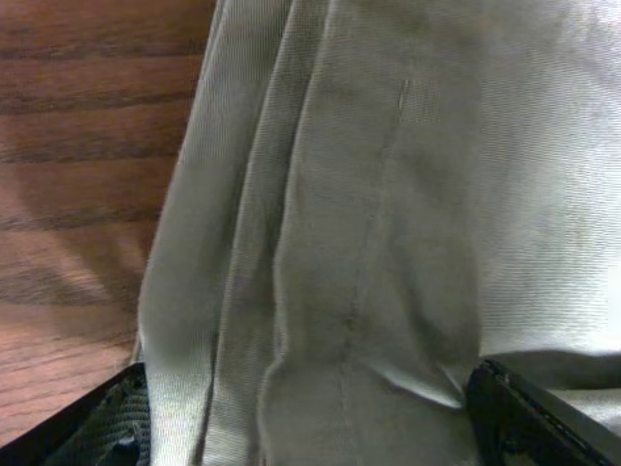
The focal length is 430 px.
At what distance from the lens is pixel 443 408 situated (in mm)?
101

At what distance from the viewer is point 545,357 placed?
0.328 feet

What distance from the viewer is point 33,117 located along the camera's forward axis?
3.45 inches

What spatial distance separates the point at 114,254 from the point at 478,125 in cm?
8.6

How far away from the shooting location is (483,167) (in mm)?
93

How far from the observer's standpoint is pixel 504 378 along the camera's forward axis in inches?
3.22

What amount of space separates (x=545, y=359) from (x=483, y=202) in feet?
0.135

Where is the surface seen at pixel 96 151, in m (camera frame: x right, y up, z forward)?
(-0.046, 0.017, 0.091)

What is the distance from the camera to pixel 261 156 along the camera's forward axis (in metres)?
0.090

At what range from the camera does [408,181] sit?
0.305 ft

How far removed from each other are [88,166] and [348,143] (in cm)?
5.6

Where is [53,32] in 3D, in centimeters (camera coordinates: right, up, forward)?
(-5.0, 3.9, 8.4)

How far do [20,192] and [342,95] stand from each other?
7.2cm

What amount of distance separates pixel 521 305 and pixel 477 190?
0.095 feet

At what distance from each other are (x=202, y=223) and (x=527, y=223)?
0.072 metres

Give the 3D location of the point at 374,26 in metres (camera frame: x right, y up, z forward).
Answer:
(0.013, 0.042, 0.086)

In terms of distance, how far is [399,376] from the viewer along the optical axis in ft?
0.327

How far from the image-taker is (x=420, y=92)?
0.090 metres
